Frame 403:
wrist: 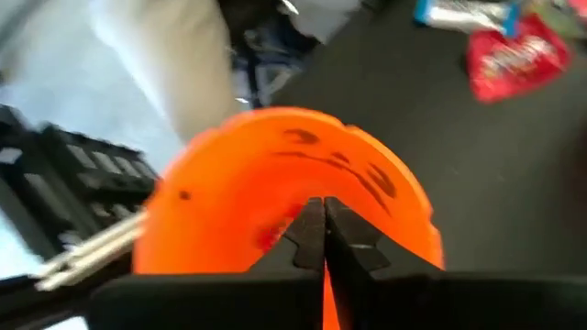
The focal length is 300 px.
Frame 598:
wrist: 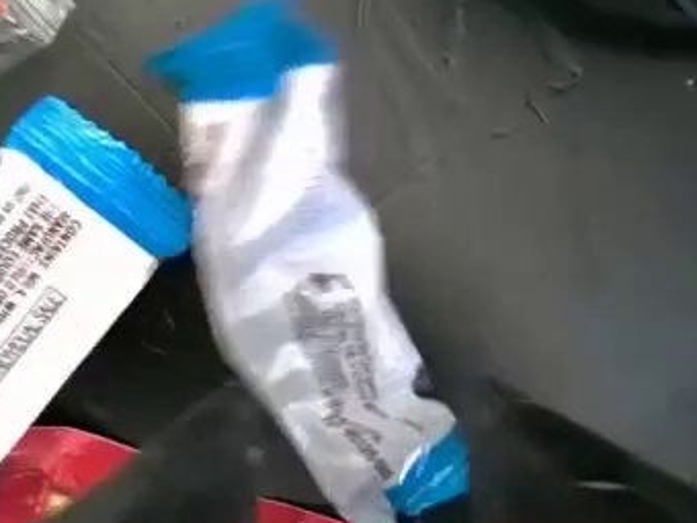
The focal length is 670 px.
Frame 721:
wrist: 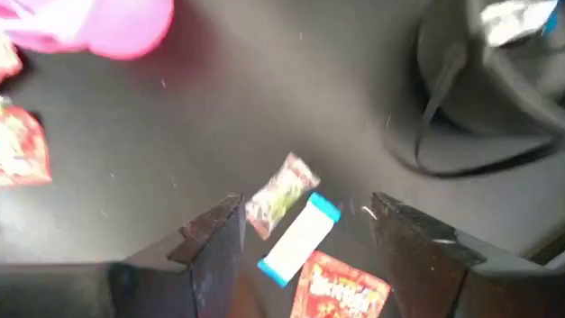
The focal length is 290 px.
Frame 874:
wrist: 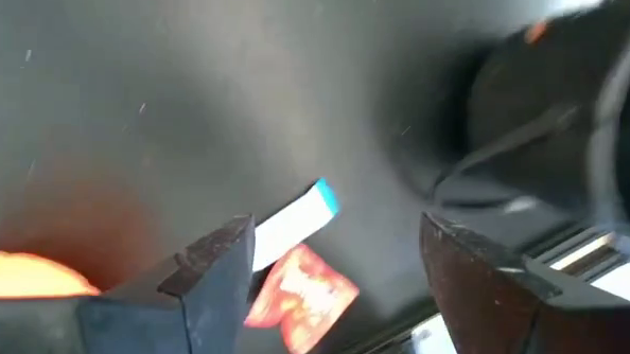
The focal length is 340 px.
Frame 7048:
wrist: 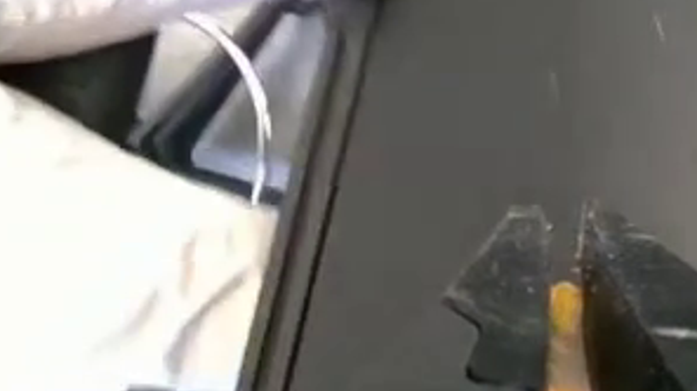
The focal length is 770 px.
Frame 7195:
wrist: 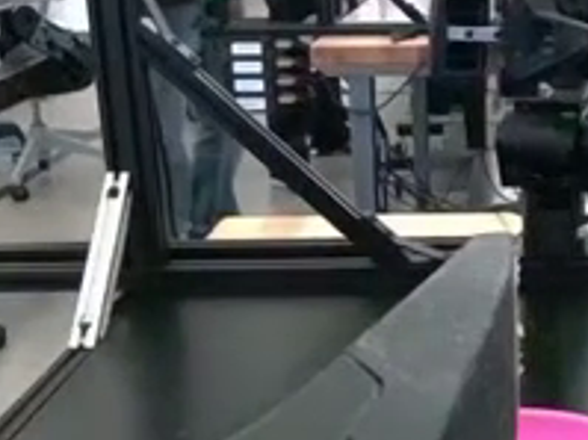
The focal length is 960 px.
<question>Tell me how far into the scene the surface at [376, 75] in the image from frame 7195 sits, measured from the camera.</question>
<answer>Its depth is about 86.8 inches.</answer>
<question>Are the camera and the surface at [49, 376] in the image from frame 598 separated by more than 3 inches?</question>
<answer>yep</answer>
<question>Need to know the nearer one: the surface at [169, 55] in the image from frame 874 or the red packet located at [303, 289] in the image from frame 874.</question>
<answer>That's the surface at [169, 55] in the image from frame 874.</answer>
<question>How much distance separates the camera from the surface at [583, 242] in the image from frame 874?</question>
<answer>About 15.4 inches from the camera.</answer>
